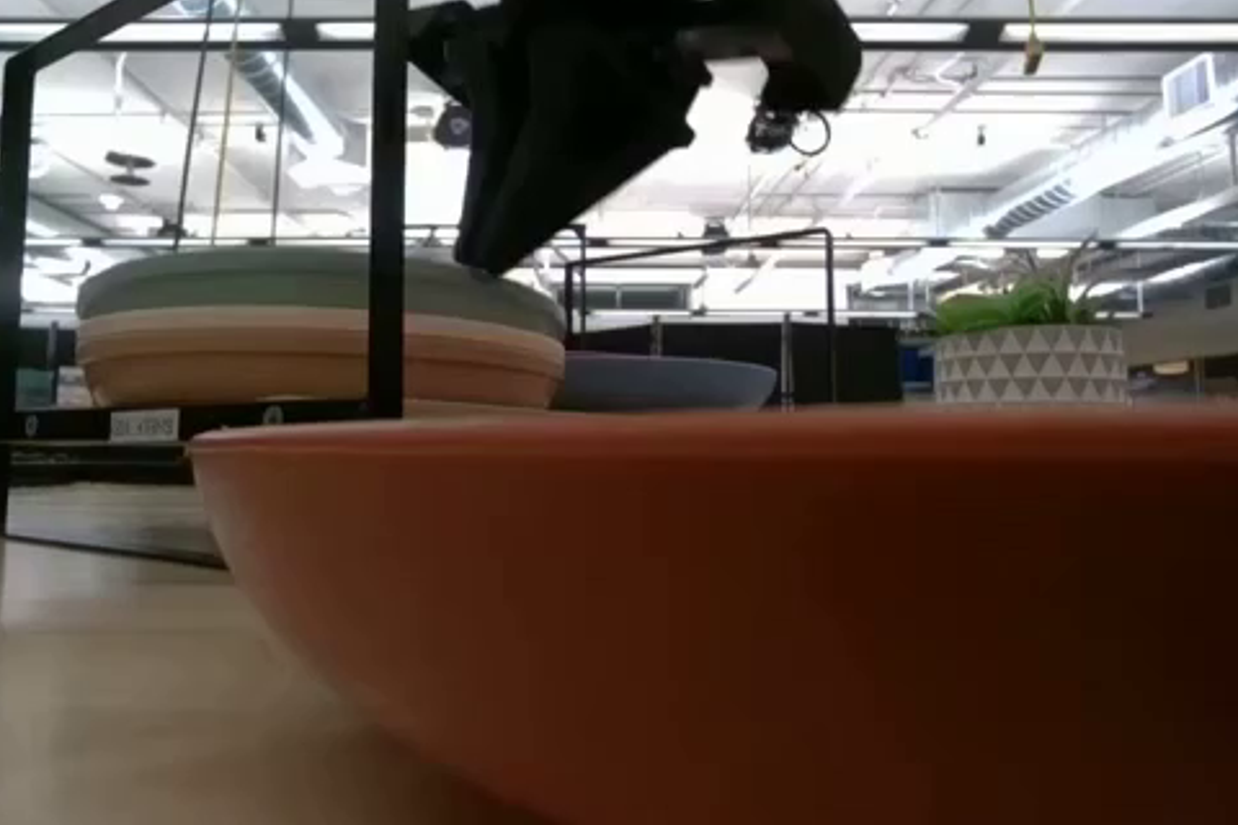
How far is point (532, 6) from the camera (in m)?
0.293
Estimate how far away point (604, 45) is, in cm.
24.0
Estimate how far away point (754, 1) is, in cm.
20.5
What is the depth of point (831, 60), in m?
0.221
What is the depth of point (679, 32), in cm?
25.1
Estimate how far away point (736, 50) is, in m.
0.238
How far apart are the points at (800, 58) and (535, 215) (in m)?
0.092
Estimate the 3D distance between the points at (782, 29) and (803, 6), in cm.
0.7
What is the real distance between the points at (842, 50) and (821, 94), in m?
0.012
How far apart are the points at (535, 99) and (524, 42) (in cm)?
1.9
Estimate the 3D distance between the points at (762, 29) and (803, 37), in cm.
1.9
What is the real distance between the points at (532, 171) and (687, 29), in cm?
6.2
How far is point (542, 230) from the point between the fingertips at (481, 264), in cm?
2.3
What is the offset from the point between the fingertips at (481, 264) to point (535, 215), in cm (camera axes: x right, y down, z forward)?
1.8, -1.5, -0.8
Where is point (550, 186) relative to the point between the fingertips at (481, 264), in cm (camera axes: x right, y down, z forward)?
2.3, -2.3, -1.0
